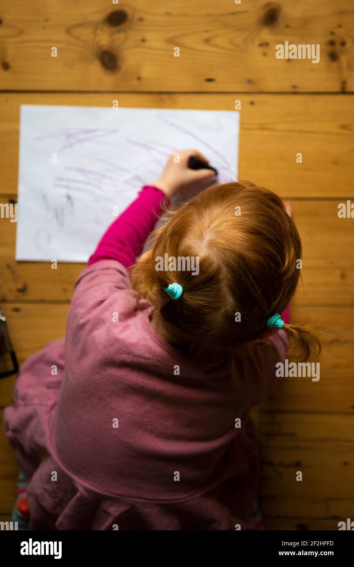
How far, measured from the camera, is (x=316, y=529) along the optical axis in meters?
0.72

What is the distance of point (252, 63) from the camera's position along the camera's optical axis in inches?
27.5

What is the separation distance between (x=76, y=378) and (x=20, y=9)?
60 centimetres

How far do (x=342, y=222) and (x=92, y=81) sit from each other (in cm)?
47

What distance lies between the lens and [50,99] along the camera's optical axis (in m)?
0.71

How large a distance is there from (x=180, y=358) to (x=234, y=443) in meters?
0.27

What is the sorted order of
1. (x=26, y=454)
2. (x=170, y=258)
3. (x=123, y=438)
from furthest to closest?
(x=26, y=454)
(x=123, y=438)
(x=170, y=258)

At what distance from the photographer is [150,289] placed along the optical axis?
437 millimetres

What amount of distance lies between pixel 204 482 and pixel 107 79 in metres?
0.63

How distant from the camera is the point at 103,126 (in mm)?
707

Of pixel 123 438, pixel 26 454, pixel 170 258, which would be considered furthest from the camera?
pixel 26 454

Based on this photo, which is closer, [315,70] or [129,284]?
[129,284]

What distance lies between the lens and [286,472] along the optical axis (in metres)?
0.72

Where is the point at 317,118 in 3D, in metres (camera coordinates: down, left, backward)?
(-0.27, -0.23, -0.70)

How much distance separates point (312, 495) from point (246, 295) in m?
0.49

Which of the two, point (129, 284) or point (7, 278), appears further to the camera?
point (7, 278)

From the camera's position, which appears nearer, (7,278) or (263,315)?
(263,315)

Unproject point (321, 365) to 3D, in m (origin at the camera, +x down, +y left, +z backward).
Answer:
(0.13, -0.24, -0.72)

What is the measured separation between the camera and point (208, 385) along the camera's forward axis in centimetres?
50

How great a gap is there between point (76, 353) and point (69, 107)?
16.2 inches

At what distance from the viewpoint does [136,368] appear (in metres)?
0.49

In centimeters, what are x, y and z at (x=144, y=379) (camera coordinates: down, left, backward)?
(11, 4, -50)

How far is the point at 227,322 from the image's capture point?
42 cm
